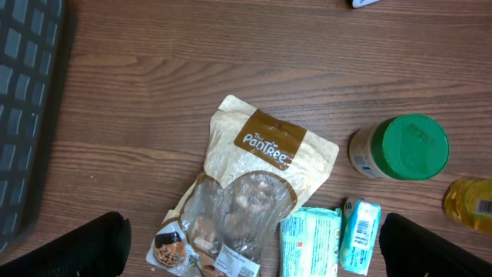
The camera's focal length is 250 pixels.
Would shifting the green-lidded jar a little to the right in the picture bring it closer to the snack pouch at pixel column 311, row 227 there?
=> No.
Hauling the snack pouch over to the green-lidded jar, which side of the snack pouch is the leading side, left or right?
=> Right.
